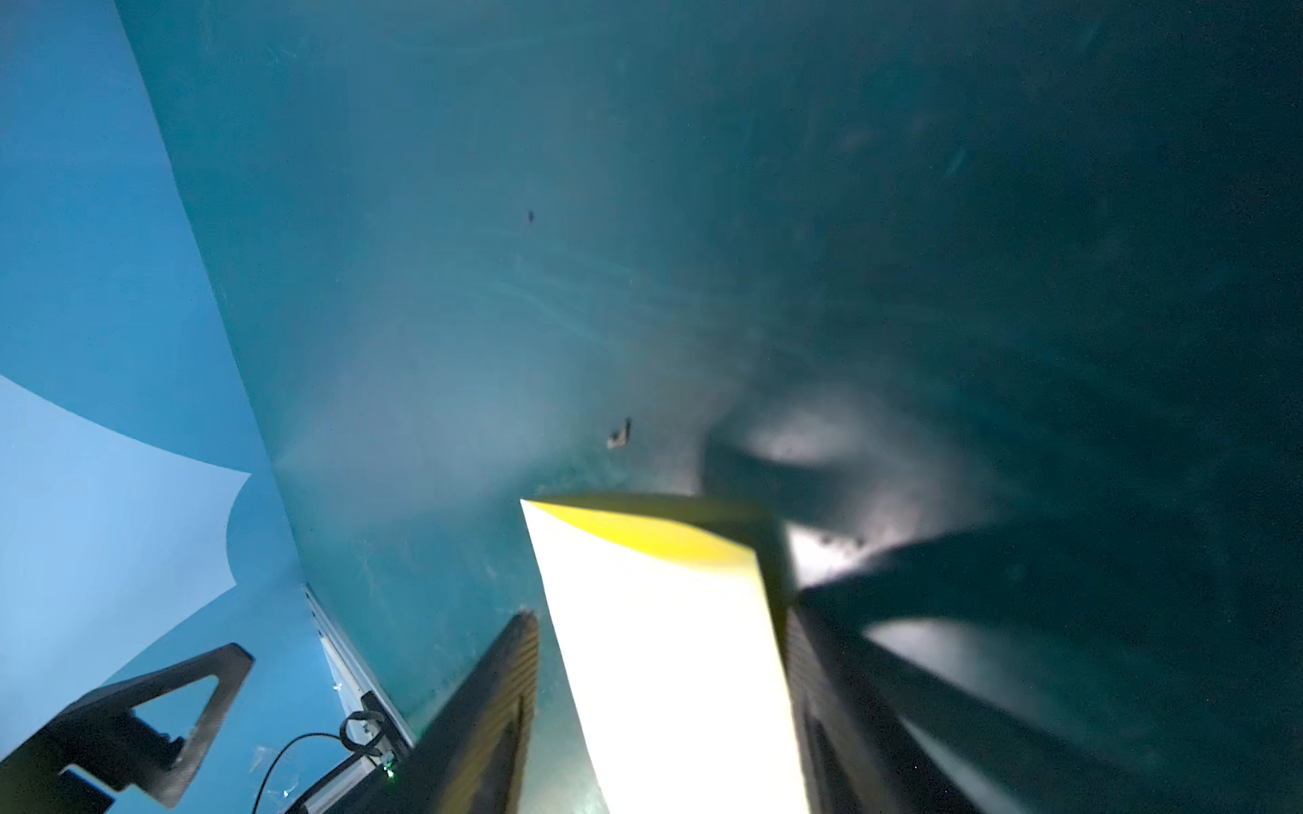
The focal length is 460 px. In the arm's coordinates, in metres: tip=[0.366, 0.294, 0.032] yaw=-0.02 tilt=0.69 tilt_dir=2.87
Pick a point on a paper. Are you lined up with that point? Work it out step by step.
Paper: at (668, 668)
Where the gripper would land if lowered vertically: (686, 599)
Offset right in the picture ≈ -0.007 m
Offset up in the picture ≈ -0.027 m
Picture right, in the arm's axes = (cos(yaw), sin(yaw)) = (cos(-0.02), sin(-0.02)) = (1.000, -0.020)
Picture up, in the arm's axes = (-sin(yaw), cos(yaw)) = (0.020, 1.000)
Move = offset right × picture right + offset up × picture up = -0.007 × (1.000, -0.020) + (-0.027) × (0.020, 1.000) = (-0.008, -0.027) m
Goal = tip + move = (0.366, 0.294) + (-0.008, -0.027) = (0.358, 0.267) m
Distance to move = √((-0.008)² + (-0.027)²) = 0.028 m
Lined up (within 0.02 m)? 0.028 ≥ 0.02, so no
